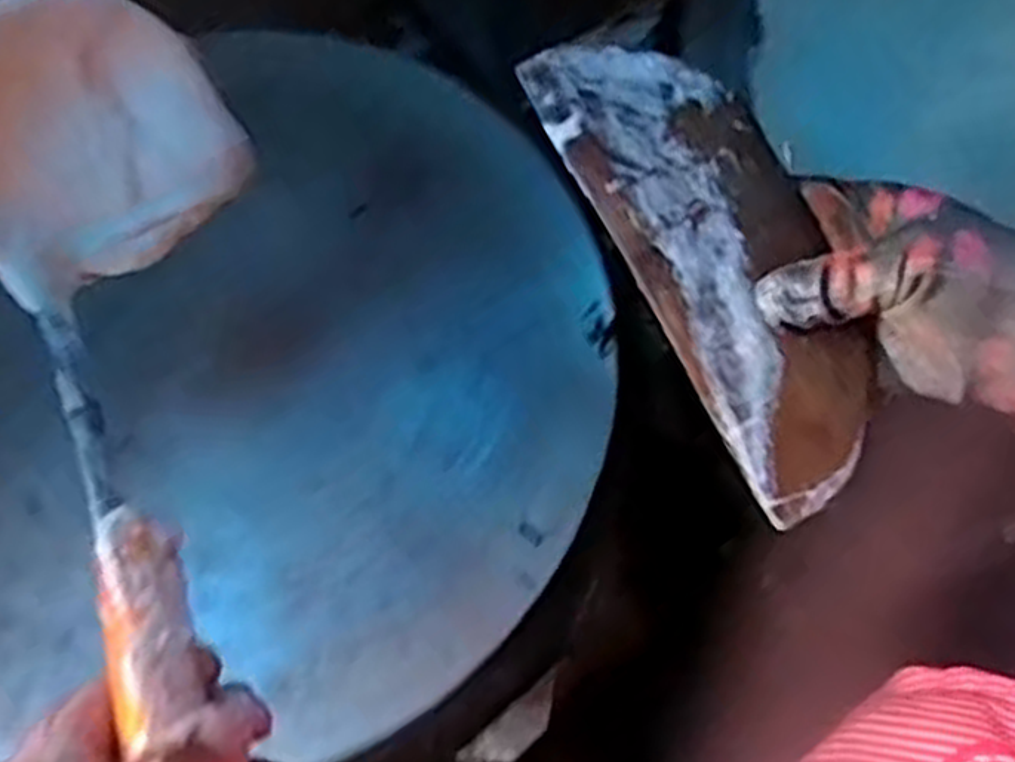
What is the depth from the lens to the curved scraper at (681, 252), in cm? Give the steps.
Edge pixels: (552, 47), (819, 513)
Physical span across the view ≈ 19.7 cm
Apparent span = sqrt((819 - 552)^2 + (513 - 47)^2) = 537 px
Focal length ≈ 1120 px
Depth = focal length * physical span / apparent span = 1120 * 19.7 / 537 = 41.1 cm
